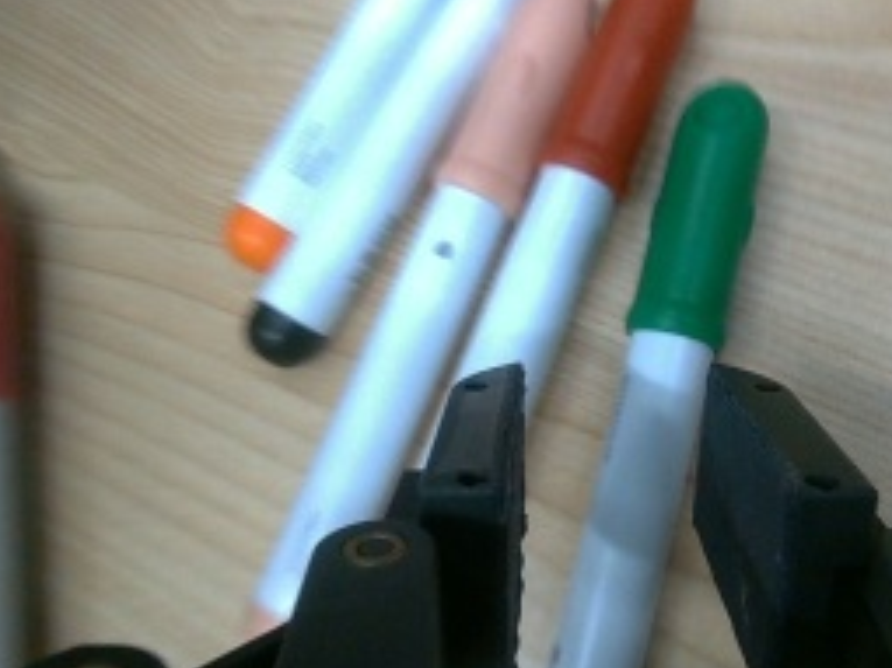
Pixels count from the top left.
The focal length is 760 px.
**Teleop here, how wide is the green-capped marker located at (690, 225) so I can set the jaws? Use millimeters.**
16

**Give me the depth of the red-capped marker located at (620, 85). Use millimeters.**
133

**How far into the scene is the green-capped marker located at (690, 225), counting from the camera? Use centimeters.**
12.7

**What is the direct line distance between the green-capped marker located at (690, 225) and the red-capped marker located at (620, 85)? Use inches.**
1.1

